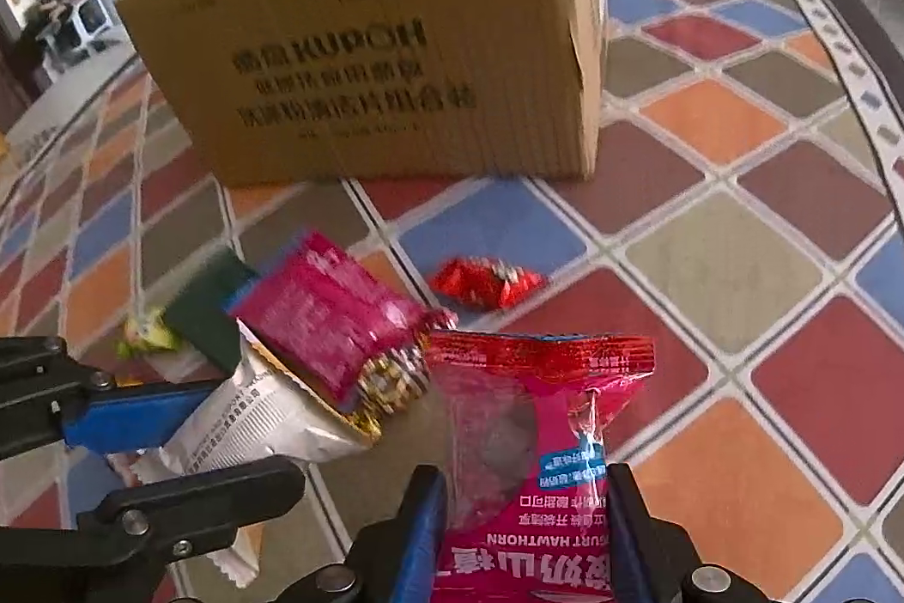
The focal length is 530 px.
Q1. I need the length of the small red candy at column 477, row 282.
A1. around 3.7 cm

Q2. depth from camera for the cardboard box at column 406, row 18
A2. around 17.8 cm

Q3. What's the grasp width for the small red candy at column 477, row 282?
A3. around 2.1 cm

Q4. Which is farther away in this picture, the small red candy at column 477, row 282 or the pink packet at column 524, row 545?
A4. the small red candy

